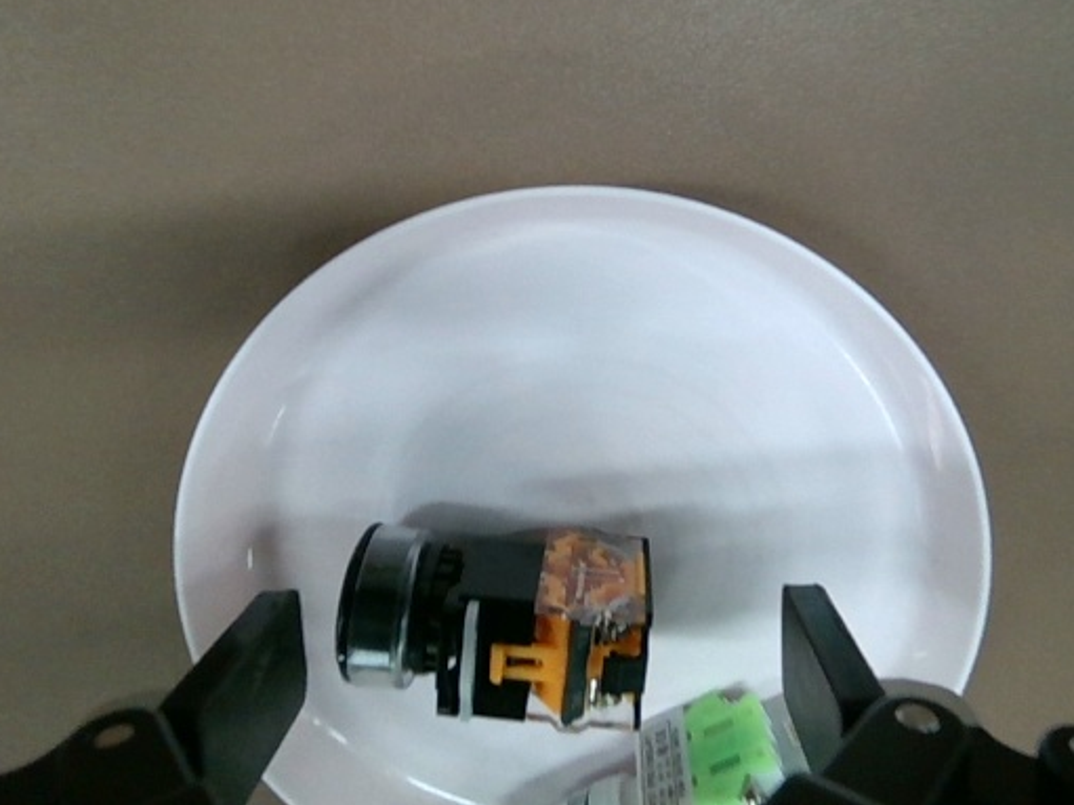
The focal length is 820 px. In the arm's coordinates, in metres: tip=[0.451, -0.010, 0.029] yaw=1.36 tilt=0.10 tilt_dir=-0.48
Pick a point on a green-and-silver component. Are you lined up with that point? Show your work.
Green-and-silver component: at (705, 745)
Spot straight below the gripper: (545, 574)
Offset right in the picture ≈ 0.036 m
Offset up in the picture ≈ -0.053 m
Picture right, in the arm's axes = (cos(yaw), sin(yaw)) = (cos(1.36), sin(1.36)) = (0.209, 0.978)
Picture up, in the arm's axes = (-sin(yaw), cos(yaw)) = (-0.978, 0.209)
Move = offset right × picture right + offset up × picture up = 0.036 × (0.209, 0.978) + (-0.053) × (-0.978, 0.209) = (0.059, 0.024) m
Goal = tip + move = (0.451, -0.010) + (0.059, 0.024) = (0.510, 0.014) m
Distance to move = √(0.059² + 0.024²) = 0.064 m
Lined up (within 0.02 m)? 0.064 ≥ 0.02, so no
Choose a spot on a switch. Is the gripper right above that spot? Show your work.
Switch: at (509, 621)
Spot straight below the gripper: (545, 574)
Offset right in the picture ≈ -0.007 m
Offset up in the picture ≈ -0.007 m
Picture right, in the arm's axes = (cos(yaw), sin(yaw)) = (cos(1.36), sin(1.36)) = (0.209, 0.978)
Picture up, in the arm's axes = (-sin(yaw), cos(yaw)) = (-0.978, 0.209)
Move = offset right × picture right + offset up × picture up = -0.007 × (0.209, 0.978) + (-0.007) × (-0.978, 0.209) = (0.005, -0.008) m
Goal = tip + move = (0.451, -0.010) + (0.005, -0.008) = (0.456, -0.018) m
Distance to move = √(0.005² + (-0.008)²) = 0.009 m
Lined up (within 0.02 m)? 0.009 < 0.02, so yes
